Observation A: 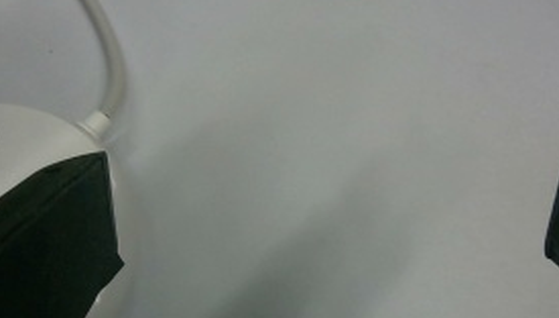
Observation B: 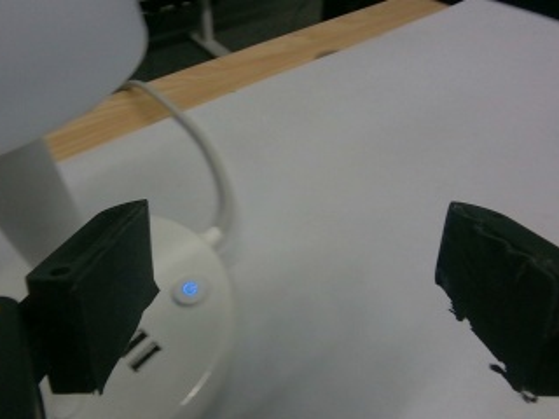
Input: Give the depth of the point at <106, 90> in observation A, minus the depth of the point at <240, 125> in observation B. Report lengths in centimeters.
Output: -8.2 centimetres
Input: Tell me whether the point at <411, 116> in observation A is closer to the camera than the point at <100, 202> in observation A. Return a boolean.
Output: false
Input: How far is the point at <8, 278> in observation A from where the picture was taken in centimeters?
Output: 6.2 centimetres
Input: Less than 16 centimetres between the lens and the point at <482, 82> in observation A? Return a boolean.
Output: false
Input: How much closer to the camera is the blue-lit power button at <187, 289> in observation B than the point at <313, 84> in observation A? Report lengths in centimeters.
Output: 6.8 centimetres
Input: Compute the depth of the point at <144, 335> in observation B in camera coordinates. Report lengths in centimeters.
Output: 15.5 centimetres
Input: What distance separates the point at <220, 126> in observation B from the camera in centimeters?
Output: 30.4 centimetres
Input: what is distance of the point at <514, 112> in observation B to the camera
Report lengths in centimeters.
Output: 33.3 centimetres
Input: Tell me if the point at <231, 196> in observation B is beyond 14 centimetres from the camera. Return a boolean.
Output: true
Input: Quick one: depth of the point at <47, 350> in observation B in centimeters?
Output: 6.5 centimetres
